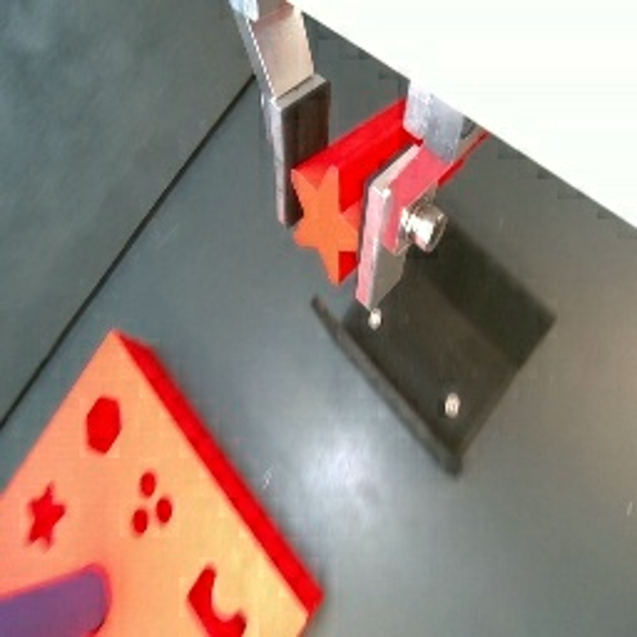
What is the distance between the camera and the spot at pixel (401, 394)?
0.297m
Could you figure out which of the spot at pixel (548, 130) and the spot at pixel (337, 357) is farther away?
the spot at pixel (337, 357)
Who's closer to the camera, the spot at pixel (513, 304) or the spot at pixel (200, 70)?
the spot at pixel (513, 304)
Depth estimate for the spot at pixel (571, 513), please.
0.261m
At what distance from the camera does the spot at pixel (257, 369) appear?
0.340m
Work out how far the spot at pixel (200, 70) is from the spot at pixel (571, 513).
0.417m
